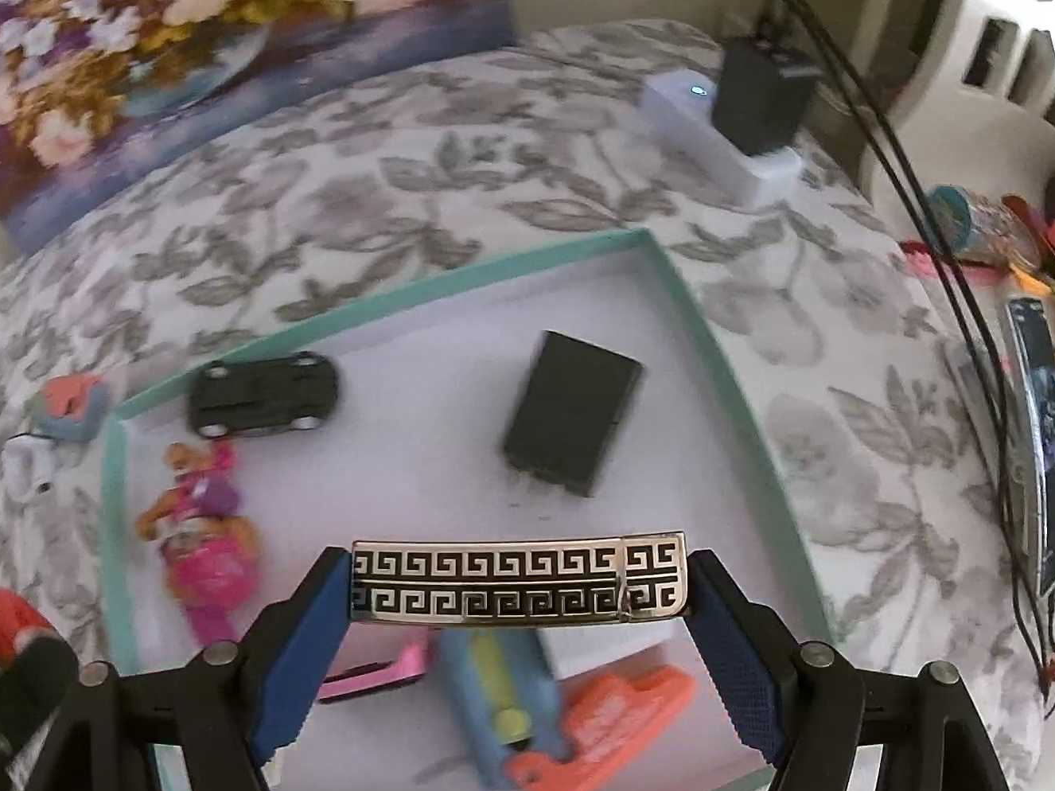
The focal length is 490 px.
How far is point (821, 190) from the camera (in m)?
0.251
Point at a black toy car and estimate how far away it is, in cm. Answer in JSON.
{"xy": [262, 391], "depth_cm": 19.3}
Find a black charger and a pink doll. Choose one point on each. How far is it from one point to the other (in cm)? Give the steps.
Black charger: at (573, 413), depth ~ 17.5 cm
Pink doll: at (207, 536), depth ~ 16.5 cm
Gap in the image plane ~ 15.3 cm
Depth gap = 17.5 - 16.5 = 1.0 cm
Straight-line distance = sqrt(gap in the image plane**2 + depth gap**2) = sqrt(15.3**2 + 1.0**2) = 15.3 cm
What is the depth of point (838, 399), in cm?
19.9
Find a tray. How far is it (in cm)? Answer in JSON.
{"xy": [712, 345], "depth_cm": 18.3}
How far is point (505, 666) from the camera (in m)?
0.154
